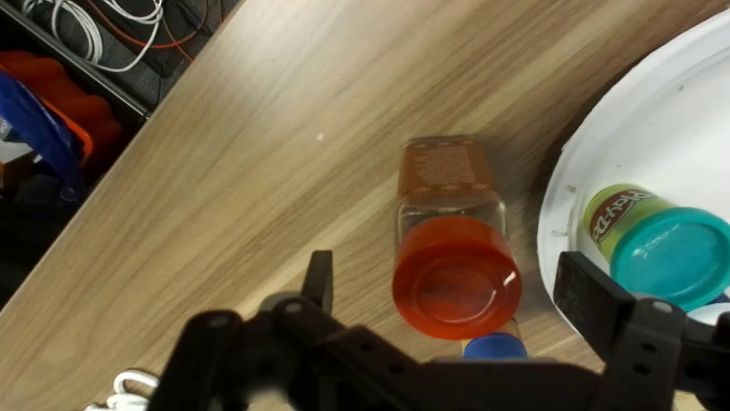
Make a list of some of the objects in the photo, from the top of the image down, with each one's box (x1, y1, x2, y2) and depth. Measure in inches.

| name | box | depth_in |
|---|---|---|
| white cable | [21, 0, 164, 72] | 51.1 |
| white plate | [537, 11, 730, 299] | 8.2 |
| orange plastic object | [0, 51, 123, 176] | 47.7 |
| blue plastic bag | [0, 71, 86, 199] | 42.4 |
| bottle with blue cap | [583, 184, 730, 311] | 7.1 |
| orange plastic object | [392, 215, 521, 340] | 5.4 |
| bottle with blue cap | [462, 319, 527, 359] | 8.3 |

